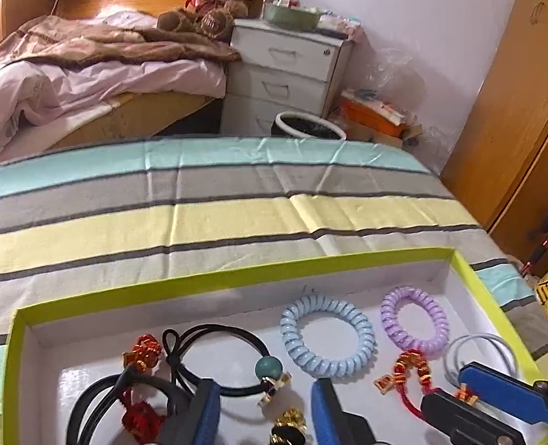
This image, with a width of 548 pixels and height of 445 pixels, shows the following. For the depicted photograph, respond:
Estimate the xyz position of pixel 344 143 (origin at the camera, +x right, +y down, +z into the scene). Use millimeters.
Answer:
(85, -99, 398)

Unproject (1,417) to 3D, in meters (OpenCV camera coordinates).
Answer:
(-0.109, 0.068, 0.081)

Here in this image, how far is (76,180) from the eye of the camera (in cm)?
26.1

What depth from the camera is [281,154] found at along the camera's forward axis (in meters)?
0.347

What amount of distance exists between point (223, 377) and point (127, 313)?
0.191 ft

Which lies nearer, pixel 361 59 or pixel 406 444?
pixel 406 444

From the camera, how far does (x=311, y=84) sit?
3.793 feet

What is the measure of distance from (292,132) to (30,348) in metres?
0.991

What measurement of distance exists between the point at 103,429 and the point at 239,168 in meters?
0.245

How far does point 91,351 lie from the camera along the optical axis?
0.144m

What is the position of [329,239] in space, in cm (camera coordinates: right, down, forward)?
(4.2, 1.2, 25.3)

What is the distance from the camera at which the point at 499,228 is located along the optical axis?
829 mm

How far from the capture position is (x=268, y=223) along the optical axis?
25.6 cm

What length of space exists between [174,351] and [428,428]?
0.144 m

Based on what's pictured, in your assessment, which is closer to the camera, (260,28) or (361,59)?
(260,28)

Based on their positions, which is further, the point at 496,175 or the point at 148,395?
the point at 496,175

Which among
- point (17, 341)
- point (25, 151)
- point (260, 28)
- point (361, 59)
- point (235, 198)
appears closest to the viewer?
point (17, 341)

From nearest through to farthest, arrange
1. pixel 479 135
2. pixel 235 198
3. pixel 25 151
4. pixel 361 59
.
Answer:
pixel 235 198
pixel 25 151
pixel 479 135
pixel 361 59

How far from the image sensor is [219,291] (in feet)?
0.548

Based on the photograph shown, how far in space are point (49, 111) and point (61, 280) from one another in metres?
0.665

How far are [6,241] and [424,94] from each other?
1660 mm

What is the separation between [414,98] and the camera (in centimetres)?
144.6

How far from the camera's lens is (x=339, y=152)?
0.381m
